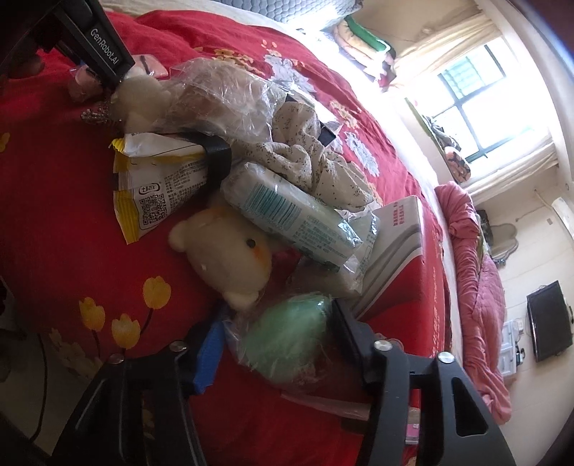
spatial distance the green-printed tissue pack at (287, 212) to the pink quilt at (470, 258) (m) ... 0.99
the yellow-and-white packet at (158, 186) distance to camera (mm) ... 97
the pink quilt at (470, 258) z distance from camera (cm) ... 69
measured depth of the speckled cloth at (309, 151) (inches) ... 5
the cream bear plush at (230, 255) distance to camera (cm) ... 10
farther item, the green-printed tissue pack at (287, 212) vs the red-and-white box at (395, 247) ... red-and-white box
